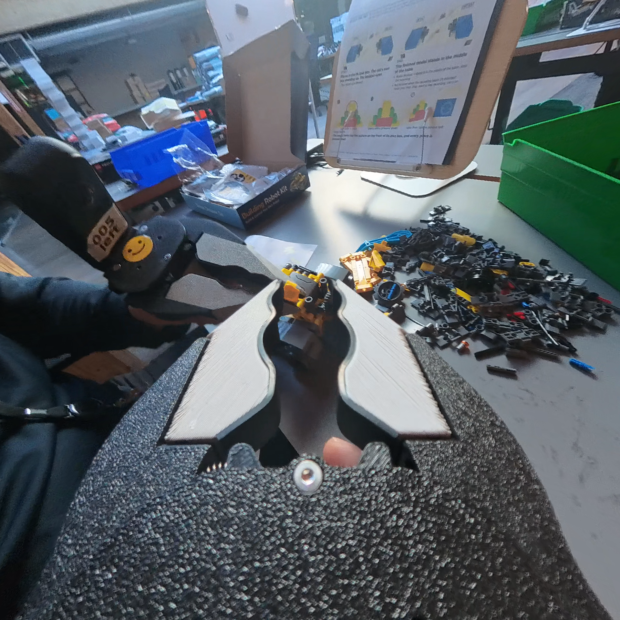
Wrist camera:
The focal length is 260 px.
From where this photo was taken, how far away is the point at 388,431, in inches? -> I'd say 2.5 inches.
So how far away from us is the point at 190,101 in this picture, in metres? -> Depth: 3.918 metres.
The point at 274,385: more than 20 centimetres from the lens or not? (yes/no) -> No
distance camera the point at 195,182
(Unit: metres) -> 0.750 metres or so.
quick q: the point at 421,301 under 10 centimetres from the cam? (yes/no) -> No
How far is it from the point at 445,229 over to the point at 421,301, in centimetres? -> roughly 16.2 centimetres
